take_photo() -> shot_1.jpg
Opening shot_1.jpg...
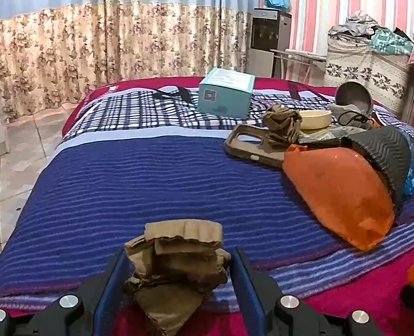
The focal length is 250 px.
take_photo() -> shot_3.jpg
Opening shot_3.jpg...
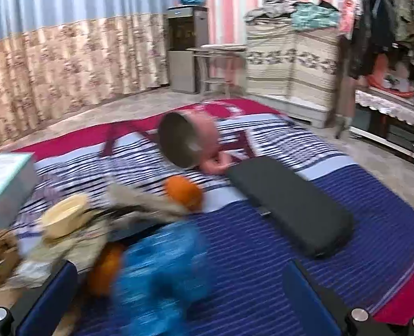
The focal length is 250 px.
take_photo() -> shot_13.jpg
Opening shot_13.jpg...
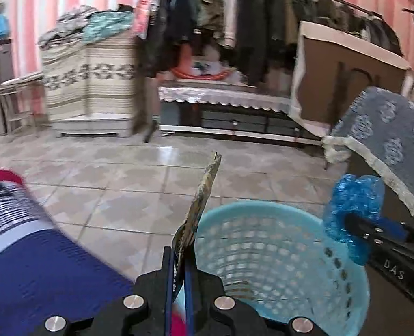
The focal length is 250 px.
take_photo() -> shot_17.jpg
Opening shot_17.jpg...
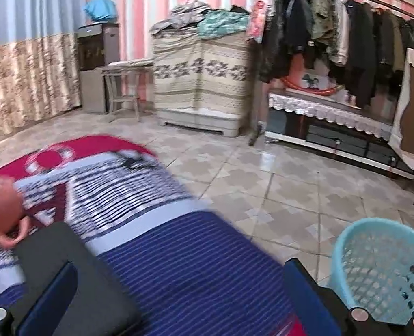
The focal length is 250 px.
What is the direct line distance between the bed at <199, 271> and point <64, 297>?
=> Roughly 16.3cm in a straight line.
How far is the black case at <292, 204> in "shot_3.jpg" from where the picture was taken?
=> The camera is 25.4cm from the black case at <292, 204> in "shot_3.jpg".
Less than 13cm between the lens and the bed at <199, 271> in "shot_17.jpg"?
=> No.
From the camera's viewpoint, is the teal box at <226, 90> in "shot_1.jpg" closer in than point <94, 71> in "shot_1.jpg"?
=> Yes.
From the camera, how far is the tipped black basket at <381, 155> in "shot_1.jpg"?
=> About 17.9cm.
